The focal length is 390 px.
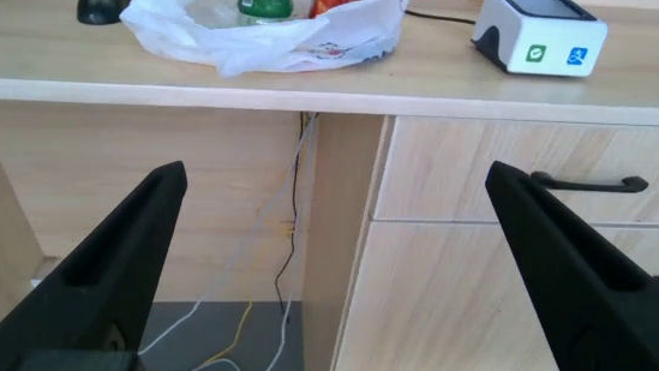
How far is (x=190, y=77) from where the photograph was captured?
13.79 inches

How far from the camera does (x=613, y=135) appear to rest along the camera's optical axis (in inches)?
16.26

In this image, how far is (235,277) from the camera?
117.3 cm

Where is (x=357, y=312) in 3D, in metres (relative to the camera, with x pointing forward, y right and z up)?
(0.555, 0.038, -0.182)

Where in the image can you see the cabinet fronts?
(491, 265)

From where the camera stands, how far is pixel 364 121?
1.523 ft

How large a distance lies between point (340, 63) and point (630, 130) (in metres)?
0.30

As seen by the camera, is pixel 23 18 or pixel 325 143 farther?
pixel 325 143

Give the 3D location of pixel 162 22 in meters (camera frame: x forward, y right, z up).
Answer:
(0.307, -0.134, 0.130)

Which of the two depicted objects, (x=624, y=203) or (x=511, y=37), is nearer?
(x=511, y=37)

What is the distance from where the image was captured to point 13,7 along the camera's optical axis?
18.91 inches

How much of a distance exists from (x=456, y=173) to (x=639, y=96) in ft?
0.66

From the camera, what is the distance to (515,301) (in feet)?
1.97

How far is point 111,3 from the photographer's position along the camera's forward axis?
18.17 inches

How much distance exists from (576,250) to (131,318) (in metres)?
0.11

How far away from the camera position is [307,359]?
3.301 feet

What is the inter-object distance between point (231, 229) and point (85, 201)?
1.247ft

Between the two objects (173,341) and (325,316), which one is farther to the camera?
(173,341)
